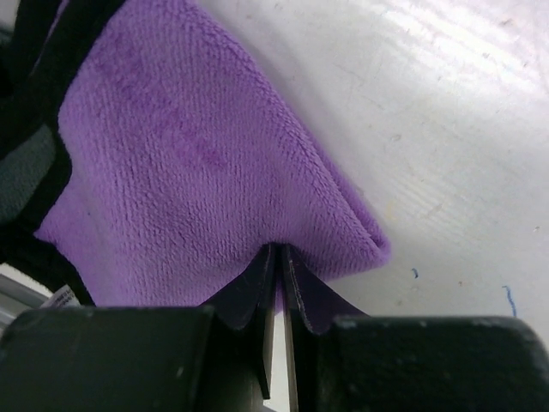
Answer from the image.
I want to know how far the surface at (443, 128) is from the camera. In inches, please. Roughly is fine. Maybe 5 inches.
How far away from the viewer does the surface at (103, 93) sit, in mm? Roughly 125 millimetres.
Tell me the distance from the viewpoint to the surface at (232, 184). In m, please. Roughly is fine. It's 0.13 metres away.
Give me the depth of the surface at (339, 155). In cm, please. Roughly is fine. It's roughly 13 centimetres from the lens.
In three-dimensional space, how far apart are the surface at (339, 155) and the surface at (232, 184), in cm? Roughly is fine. Around 4 centimetres.
